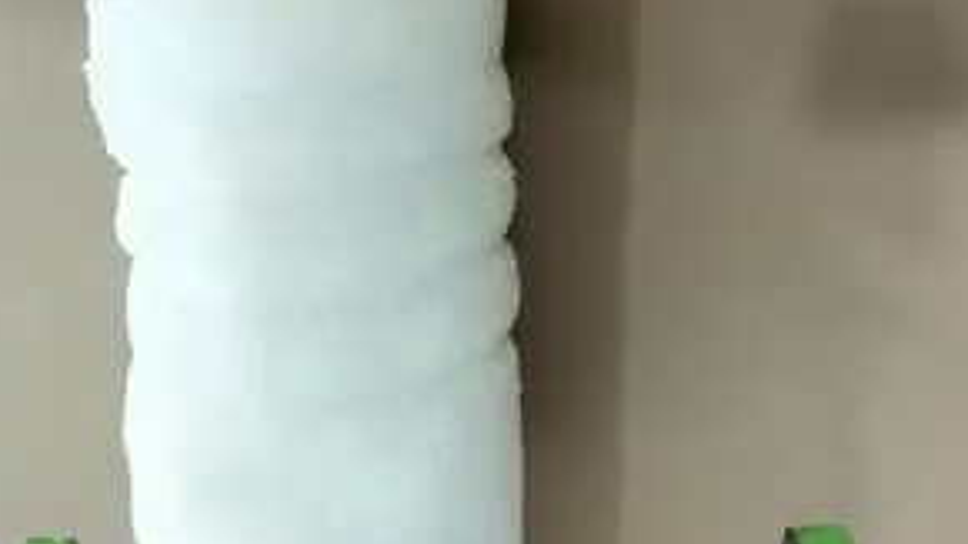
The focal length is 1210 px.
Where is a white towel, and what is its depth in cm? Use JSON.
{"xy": [322, 465], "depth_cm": 22.1}
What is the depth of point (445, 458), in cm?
23.2
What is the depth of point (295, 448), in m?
0.220
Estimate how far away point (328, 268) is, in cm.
21.2
